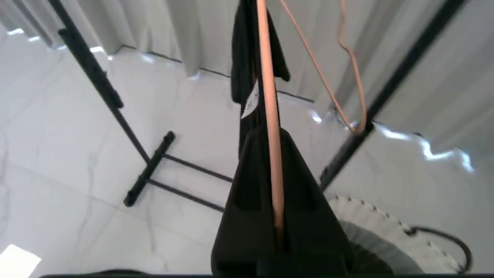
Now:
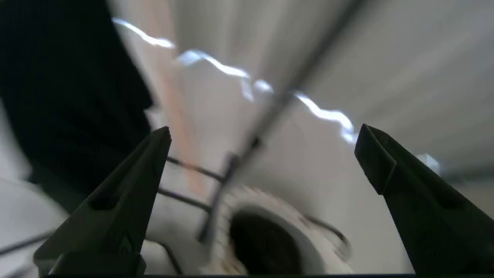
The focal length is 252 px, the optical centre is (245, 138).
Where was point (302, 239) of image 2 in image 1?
[403, 265]
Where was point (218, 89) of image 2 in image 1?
[288, 123]
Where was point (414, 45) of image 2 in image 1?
out of view
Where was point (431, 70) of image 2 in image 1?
out of view
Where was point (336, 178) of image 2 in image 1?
[425, 209]
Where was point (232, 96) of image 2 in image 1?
[303, 129]
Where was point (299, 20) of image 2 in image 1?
[369, 49]
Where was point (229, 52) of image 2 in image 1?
[297, 89]
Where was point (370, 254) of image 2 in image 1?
out of view
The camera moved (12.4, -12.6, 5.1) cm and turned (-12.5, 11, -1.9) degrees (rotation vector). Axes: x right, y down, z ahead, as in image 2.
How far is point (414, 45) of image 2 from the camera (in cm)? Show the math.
In image 1: out of view, so can't triangulate
Depth ≈ 82.4 cm
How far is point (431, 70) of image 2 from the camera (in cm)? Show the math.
In image 1: out of view, so can't triangulate
Depth ≈ 88.6 cm
